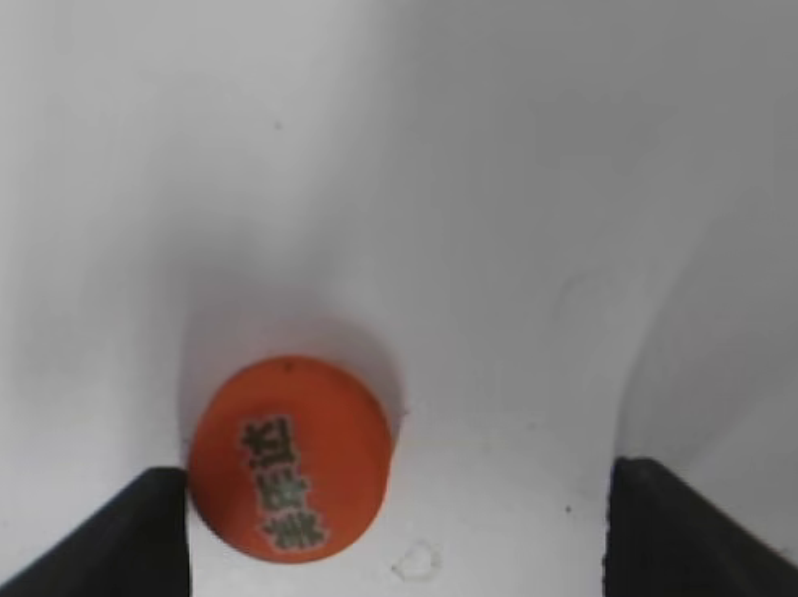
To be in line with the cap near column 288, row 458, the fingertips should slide 0.015 meters left.
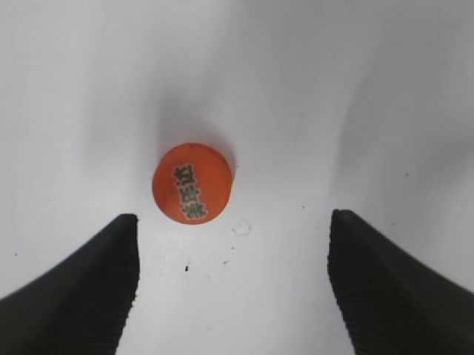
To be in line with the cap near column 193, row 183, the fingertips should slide 0.014 meters left.
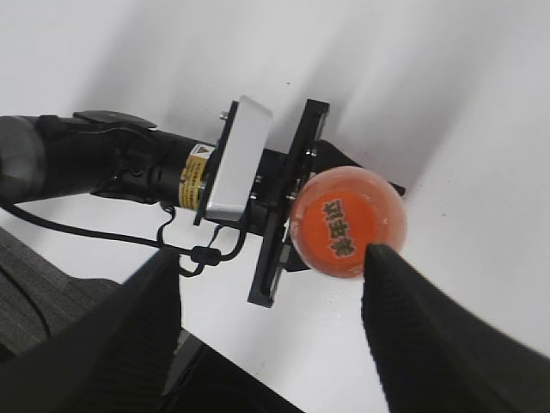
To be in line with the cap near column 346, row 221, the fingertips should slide 0.029 meters right.
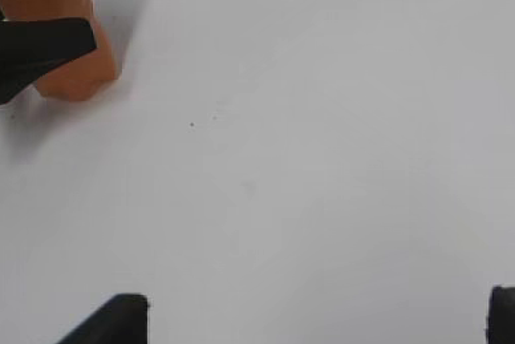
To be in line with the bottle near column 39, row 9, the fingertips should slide 0.170 meters left.
